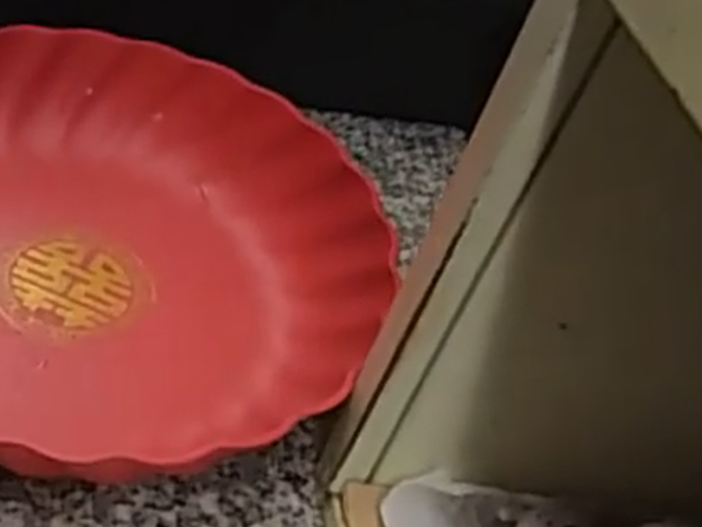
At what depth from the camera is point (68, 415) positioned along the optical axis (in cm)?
39.0

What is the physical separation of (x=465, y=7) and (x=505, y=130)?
10.73 inches

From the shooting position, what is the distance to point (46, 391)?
1.289 ft

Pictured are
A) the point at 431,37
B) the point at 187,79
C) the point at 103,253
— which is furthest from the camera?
the point at 431,37

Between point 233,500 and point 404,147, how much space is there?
264 millimetres

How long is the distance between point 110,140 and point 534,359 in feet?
0.82

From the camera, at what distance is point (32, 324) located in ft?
1.34

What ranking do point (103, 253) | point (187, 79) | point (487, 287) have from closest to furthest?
point (487, 287) → point (103, 253) → point (187, 79)

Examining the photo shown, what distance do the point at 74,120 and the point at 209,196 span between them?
0.247 ft

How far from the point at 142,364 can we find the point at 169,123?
0.14 meters

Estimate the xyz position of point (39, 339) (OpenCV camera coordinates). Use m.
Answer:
(-0.122, 0.030, 0.405)

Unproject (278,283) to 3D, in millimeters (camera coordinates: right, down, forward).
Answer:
(-33, 9, 467)

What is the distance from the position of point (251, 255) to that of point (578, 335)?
0.18 m

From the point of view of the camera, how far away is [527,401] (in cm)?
34.6

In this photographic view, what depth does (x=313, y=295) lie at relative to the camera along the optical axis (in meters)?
0.46

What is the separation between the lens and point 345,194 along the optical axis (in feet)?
1.55

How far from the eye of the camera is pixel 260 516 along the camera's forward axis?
0.38 m

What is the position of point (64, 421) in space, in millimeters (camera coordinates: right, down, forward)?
(-107, 60, 388)

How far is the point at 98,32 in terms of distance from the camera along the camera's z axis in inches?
19.54

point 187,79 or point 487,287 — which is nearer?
point 487,287

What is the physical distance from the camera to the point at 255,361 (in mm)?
427
